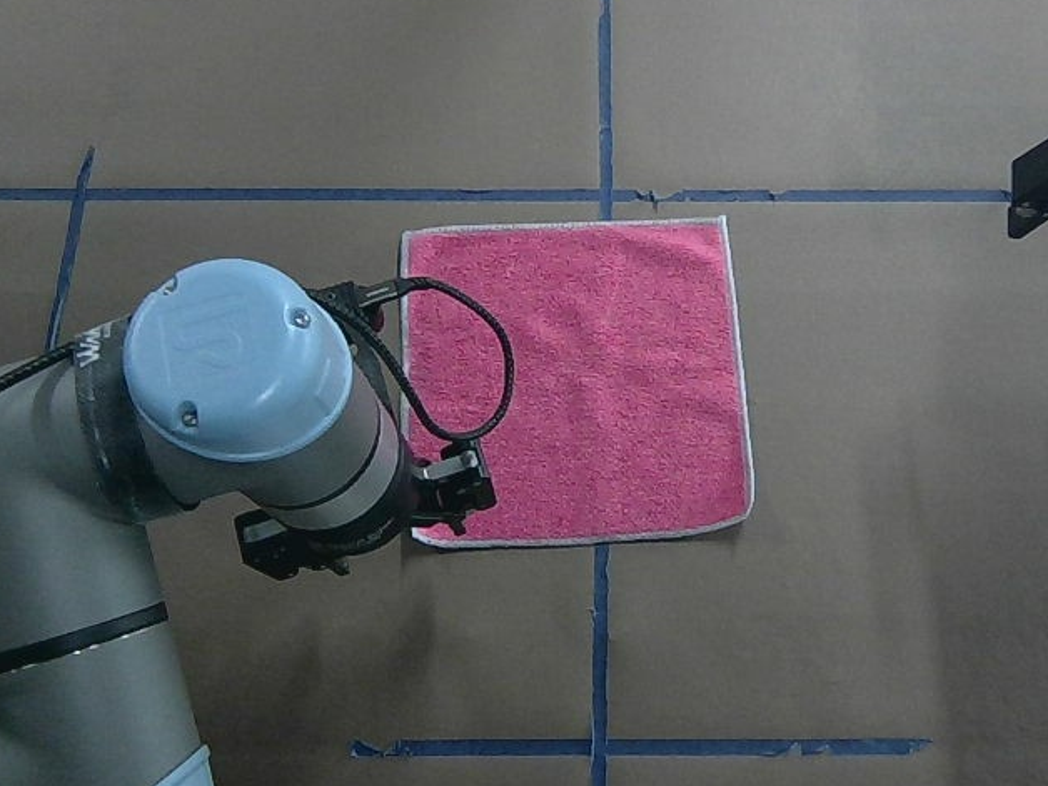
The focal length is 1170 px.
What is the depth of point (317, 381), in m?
0.449
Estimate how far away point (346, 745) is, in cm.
75.8
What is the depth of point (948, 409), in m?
0.839
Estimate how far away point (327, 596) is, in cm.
78.9
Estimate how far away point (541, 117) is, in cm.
92.5
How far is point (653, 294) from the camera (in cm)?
86.5
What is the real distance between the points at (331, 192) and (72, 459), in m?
0.474
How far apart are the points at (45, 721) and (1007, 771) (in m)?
0.580
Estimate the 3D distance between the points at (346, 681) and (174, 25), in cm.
54.1
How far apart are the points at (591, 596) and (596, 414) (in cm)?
12.7
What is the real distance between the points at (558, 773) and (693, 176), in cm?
44.2
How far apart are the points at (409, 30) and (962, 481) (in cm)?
55.4
